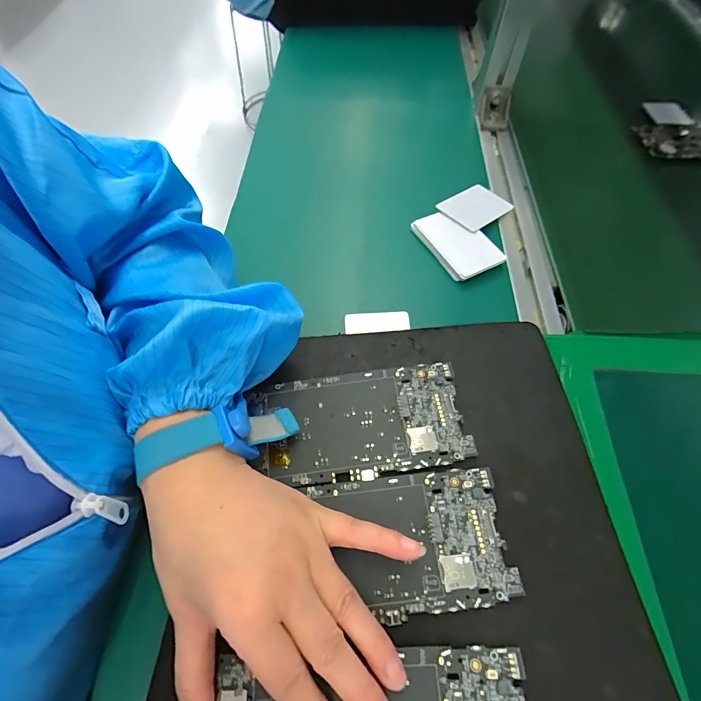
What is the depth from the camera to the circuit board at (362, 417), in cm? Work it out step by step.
Opposite edges: (253, 464), (470, 435)
Actual size across the view ≈ 14.7 cm
Apparent size = √((470 - 253)² + (464 - 435)²) = 219 px
Focal length ≈ 400 px
Distance = focal length × actual size / apparent size = 400 × 14.7 / 219 = 26.8 cm
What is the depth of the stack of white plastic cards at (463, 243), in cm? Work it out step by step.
Opposite edges: (433, 213), (483, 272)
Actual size across the view ≈ 8.1 cm
Apparent size = √((483 - 433)² + (272 - 213)²) = 77 px
Distance = focal length × actual size / apparent size = 400 × 8.1 / 77 = 42.1 cm
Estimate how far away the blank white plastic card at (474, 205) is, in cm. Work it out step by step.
Opposite edges: (435, 206), (512, 207)
Actual size across the view ≈ 8.8 cm
Apparent size = √((512 - 435)² + (207 - 206)²) = 77 px
Distance = focal length × actual size / apparent size = 400 × 8.8 / 77 = 45.7 cm
